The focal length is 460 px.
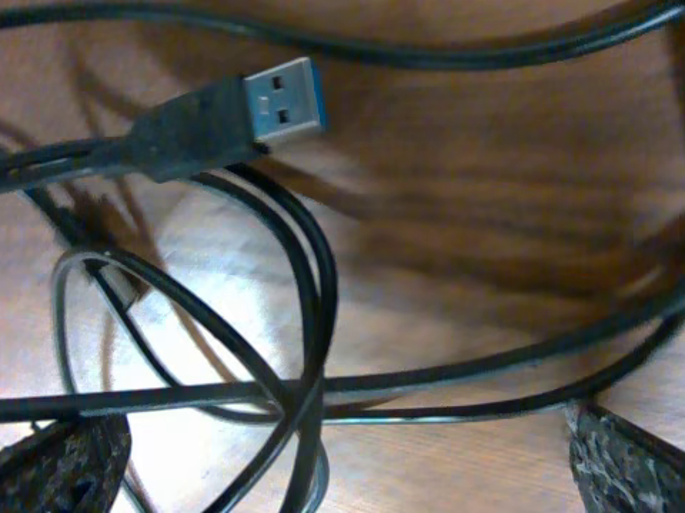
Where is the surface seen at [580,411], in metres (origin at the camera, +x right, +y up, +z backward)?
(0.048, -0.031, -0.092)

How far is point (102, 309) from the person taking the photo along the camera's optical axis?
0.149 metres

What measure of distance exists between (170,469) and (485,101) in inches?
6.14

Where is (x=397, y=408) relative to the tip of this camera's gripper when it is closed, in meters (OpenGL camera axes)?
(0.011, -0.003, -0.019)

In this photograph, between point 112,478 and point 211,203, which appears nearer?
point 112,478

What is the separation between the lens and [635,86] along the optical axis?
0.072 meters

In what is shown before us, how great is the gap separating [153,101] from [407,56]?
2.55 inches

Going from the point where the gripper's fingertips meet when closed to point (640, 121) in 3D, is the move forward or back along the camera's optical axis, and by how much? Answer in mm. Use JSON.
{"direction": "back", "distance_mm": 21}

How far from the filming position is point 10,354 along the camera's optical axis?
7.18 inches

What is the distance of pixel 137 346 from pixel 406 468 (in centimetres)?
8.8

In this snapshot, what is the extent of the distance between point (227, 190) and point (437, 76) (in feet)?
0.174

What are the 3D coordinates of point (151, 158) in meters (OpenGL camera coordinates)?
(-0.040, 0.020, -0.097)

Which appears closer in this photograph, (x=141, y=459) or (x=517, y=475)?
(x=517, y=475)

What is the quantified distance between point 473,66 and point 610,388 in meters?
0.068

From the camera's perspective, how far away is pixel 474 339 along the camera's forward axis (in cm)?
9.9

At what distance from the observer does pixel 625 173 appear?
7.7 centimetres

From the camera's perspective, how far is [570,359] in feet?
0.300

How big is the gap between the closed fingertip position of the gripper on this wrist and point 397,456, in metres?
0.031

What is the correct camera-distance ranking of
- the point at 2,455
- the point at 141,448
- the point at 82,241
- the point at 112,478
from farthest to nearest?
1. the point at 141,448
2. the point at 82,241
3. the point at 112,478
4. the point at 2,455

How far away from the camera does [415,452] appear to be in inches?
4.54

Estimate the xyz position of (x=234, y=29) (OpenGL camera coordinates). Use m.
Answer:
(-0.023, 0.048, -0.098)

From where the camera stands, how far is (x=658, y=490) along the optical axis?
0.068m

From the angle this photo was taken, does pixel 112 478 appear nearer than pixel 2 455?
No

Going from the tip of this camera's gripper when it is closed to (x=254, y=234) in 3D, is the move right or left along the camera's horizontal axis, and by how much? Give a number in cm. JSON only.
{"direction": "left", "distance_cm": 2.4}

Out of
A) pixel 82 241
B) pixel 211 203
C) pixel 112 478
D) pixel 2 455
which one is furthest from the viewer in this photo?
pixel 82 241

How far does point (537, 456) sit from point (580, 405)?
0.017 meters

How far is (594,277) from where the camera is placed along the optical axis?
0.085 meters
